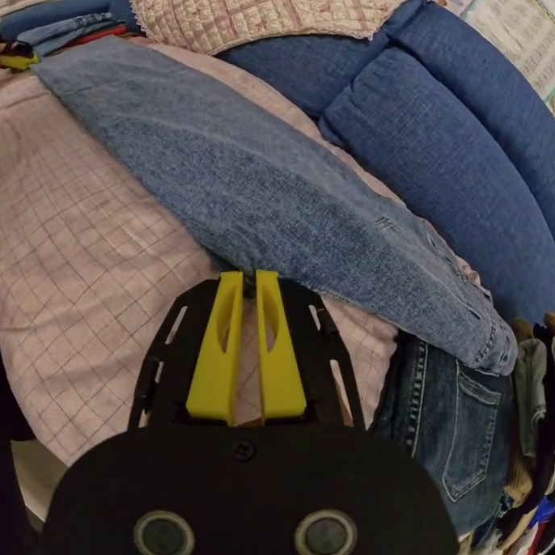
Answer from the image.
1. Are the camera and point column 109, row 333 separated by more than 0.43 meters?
nope
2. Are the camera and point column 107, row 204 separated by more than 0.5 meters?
nope
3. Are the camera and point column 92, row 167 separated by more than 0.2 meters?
yep
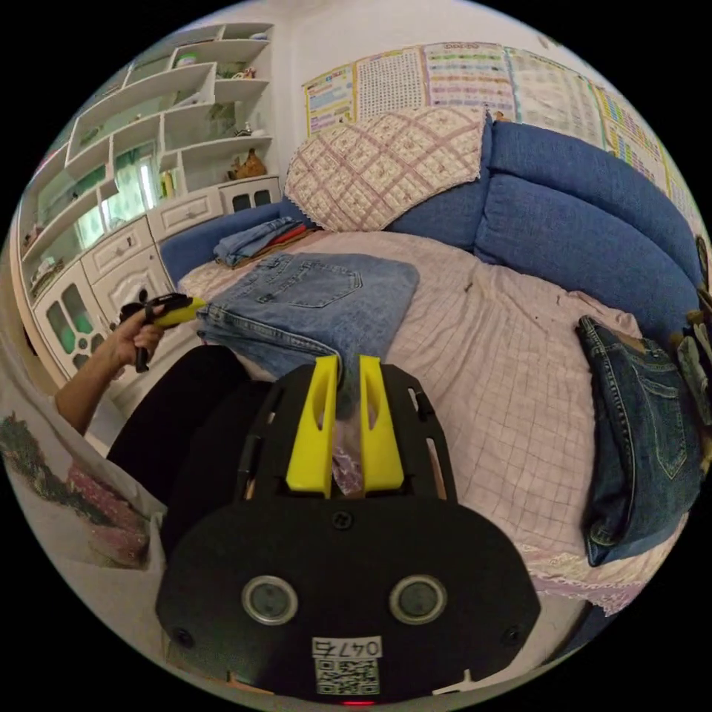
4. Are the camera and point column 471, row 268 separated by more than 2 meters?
nope
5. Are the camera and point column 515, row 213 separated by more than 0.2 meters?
yep
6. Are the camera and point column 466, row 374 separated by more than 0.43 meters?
nope
